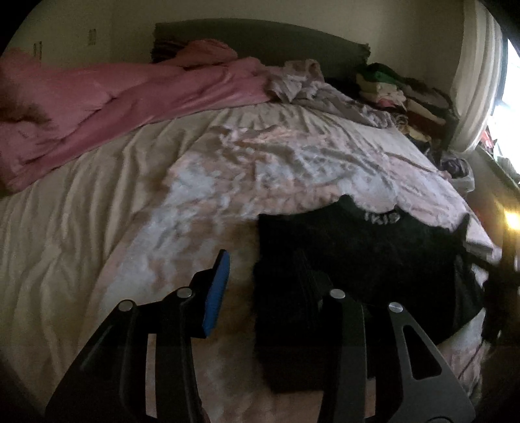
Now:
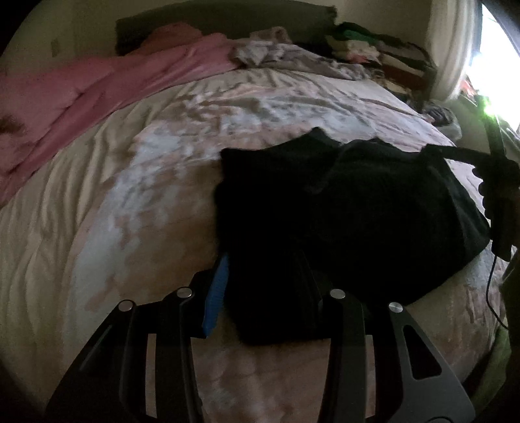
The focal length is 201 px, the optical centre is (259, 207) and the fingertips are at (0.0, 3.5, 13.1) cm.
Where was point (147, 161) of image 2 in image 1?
[182, 204]
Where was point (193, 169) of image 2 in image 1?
[230, 226]
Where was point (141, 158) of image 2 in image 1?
[175, 198]
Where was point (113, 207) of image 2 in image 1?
[146, 247]
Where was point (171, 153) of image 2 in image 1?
[207, 200]
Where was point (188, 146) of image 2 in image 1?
[225, 196]
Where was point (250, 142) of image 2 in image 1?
[285, 203]
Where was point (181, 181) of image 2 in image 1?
[217, 236]
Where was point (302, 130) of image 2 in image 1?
[333, 195]
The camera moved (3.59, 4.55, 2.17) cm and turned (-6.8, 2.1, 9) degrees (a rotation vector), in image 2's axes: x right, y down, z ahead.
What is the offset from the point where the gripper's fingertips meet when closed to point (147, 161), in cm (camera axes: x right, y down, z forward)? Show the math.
Same point in image 1: (182, 204)
Lens distortion: too large to triangulate
Estimated depth ≈ 24.7 cm
Right of the camera ≈ -15.9 cm
Down from the camera ≈ -6.6 cm
From the fingertips = (right, down, depth) − fingertips = (-15.9, -6.6, 24.7) − (0.0, 3.5, 13.1) = (-15.9, -10.1, 11.6) cm
Between the fingers? no
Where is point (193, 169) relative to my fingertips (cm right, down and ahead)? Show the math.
Same point in image 1: (230, 226)
Lens distortion: small
With the camera's turn undone = (230, 226) rotated by (6.8, -2.1, -9) degrees = (224, 207)
Parallax in y = 207 − 169 = 38 px
Pixels from centre = 207 − 207 = 0 px
Depth = (focal length × move down − pixels from centre × move ahead) / parallax = (201 × 4.55 − 0 × 2.17) / 38 = (914.55 − 0) / 38 = 914.55 / 38 = 24.1 cm
Right of the camera ≈ -8.3 cm
Down from the camera ≈ -4.8 cm
From the fingertips = (right, down, depth) − fingertips = (-8.3, -4.8, 24.1) − (0.0, 3.5, 13.1) = (-8.3, -8.3, 11.0) cm
Between the fingers? no
